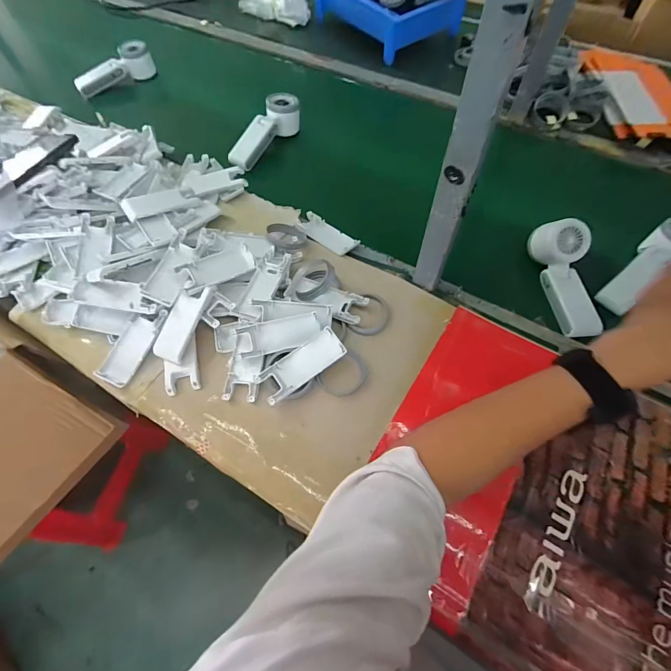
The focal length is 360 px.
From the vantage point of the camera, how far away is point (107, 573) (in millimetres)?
942

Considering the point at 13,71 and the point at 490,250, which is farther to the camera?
the point at 13,71

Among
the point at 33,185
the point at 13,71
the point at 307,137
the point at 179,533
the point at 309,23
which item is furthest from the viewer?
the point at 13,71

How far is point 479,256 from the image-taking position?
731 millimetres

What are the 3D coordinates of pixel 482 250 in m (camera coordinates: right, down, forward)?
(0.298, -0.171, 0.722)

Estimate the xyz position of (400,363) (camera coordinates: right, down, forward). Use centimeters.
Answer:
(7.9, 3.4, 43.5)

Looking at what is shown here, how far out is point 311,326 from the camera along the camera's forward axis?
0.430m

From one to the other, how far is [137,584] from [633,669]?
1070 mm

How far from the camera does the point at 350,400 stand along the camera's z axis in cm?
42.1

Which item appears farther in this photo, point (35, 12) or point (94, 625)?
point (35, 12)

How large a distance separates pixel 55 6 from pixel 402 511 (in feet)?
5.188

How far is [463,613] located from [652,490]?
0.234m

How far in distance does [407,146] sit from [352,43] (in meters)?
0.454

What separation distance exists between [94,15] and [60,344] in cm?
105.8

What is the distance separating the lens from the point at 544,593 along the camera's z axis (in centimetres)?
33.1

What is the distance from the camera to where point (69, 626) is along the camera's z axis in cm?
90.8

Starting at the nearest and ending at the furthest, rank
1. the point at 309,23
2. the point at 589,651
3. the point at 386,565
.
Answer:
the point at 386,565, the point at 589,651, the point at 309,23

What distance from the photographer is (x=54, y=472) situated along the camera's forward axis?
0.476m

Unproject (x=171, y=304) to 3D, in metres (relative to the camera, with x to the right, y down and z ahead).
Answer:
(-0.199, -0.038, 0.434)

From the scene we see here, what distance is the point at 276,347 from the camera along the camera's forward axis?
431 mm

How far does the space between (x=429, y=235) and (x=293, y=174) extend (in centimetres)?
39.4

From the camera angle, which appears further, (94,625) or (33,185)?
(94,625)

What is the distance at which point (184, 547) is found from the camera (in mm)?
991
